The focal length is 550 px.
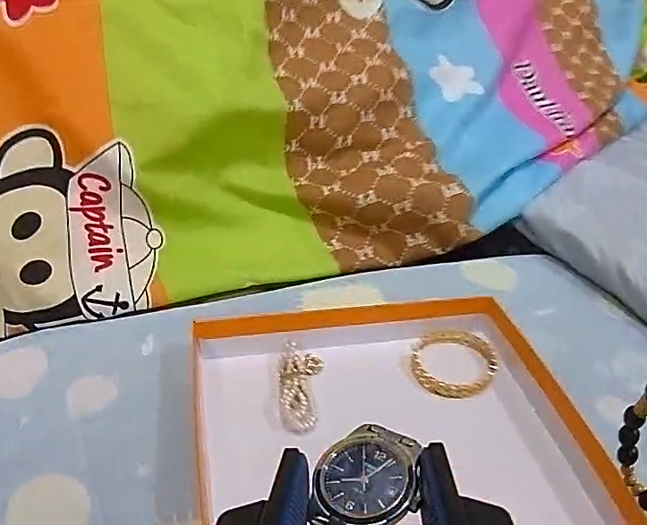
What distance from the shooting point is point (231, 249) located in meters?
0.46

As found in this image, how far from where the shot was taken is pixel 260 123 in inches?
18.18

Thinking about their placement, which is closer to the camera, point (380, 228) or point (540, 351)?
point (540, 351)

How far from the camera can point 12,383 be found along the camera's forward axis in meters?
0.31

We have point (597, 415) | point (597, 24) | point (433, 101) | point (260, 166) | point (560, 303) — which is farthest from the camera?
point (597, 24)

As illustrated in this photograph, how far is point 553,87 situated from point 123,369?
0.58 metres

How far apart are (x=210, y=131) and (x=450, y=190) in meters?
0.21

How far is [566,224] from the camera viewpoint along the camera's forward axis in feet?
1.53

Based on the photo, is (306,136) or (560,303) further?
(306,136)

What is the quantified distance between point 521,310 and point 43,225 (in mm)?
376

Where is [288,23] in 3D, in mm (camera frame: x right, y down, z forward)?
(-35, -223, 480)

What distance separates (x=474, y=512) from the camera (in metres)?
0.09

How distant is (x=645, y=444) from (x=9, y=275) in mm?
457

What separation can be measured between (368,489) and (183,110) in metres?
0.39

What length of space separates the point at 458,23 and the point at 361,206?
0.885 ft

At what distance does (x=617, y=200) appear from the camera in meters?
0.51

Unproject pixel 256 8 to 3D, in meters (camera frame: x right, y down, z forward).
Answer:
(-0.063, -0.232, 0.461)

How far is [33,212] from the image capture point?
38.2 cm

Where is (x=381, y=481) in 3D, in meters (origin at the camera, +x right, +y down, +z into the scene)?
(0.013, 0.048, 0.115)

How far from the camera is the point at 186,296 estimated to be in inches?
16.90

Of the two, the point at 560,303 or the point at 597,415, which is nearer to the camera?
the point at 597,415

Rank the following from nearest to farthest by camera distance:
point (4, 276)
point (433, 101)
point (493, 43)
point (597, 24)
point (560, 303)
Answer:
point (4, 276) → point (560, 303) → point (433, 101) → point (493, 43) → point (597, 24)

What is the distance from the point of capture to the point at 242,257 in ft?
1.51
